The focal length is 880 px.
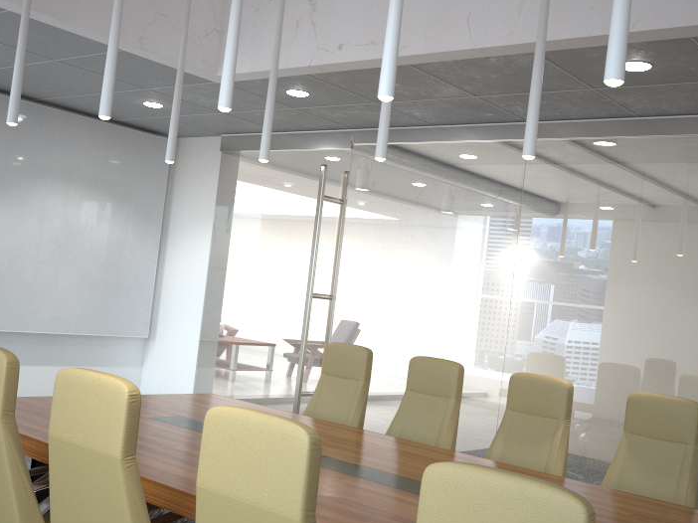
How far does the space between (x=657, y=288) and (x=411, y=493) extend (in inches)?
151

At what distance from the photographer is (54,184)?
31.6 feet

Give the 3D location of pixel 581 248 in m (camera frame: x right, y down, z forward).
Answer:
(1.97, -0.11, 7.57)

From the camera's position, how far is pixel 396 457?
5.00 m

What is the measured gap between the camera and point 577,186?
765 centimetres

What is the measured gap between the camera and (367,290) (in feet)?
29.2

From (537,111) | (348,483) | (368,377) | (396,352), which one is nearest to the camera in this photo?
(348,483)

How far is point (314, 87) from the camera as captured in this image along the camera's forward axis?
24.7 feet

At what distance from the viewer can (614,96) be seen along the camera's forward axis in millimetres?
6774

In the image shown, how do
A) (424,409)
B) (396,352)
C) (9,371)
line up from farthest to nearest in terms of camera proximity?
(396,352)
(424,409)
(9,371)

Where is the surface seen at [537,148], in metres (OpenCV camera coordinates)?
(1.67, -1.00, 7.92)

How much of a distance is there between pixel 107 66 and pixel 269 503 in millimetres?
3307

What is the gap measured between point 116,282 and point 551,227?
524 cm

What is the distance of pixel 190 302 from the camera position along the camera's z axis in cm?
1058

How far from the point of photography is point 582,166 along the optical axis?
7.64 m

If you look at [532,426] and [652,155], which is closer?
[532,426]

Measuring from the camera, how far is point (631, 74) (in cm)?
612

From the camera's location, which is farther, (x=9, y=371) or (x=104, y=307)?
(x=104, y=307)

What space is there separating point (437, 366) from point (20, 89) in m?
3.37

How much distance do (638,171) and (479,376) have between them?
2255 millimetres

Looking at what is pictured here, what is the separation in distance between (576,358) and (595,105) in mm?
2092

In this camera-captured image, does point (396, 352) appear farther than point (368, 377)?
Yes

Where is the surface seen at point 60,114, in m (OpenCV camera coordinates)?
(-3.19, -1.62, 9.62)
